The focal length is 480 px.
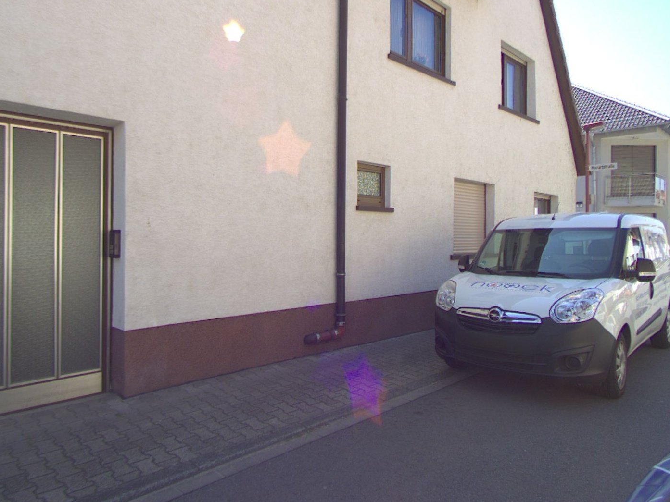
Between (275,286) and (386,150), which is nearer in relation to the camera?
(275,286)

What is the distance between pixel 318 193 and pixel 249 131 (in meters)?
1.27

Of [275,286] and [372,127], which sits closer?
[275,286]

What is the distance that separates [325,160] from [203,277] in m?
2.28

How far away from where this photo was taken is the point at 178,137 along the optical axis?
4591 mm

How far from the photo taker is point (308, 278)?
5.98m

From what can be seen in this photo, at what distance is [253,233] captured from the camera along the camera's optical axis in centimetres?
530

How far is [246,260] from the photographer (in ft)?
17.2

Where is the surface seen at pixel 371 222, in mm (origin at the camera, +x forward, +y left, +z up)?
(6851, -494, 398)

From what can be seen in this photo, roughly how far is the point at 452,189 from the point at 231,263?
15.5 ft

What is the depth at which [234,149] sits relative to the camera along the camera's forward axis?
5.10 meters

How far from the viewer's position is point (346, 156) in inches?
247

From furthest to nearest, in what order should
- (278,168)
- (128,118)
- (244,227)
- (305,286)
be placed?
1. (305,286)
2. (278,168)
3. (244,227)
4. (128,118)

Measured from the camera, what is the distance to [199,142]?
476 cm

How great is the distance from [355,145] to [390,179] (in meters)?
0.94

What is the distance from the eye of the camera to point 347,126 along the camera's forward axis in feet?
21.1

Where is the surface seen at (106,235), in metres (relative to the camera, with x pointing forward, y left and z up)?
(4.22, 2.12, 0.13)

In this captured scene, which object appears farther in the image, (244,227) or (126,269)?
(244,227)

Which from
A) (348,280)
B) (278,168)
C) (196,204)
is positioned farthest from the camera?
(348,280)

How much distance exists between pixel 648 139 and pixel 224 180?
2266cm

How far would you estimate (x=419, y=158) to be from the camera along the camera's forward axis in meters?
7.66

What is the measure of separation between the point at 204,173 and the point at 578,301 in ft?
12.4

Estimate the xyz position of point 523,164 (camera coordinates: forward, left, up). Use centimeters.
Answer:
(1059, -398, 179)
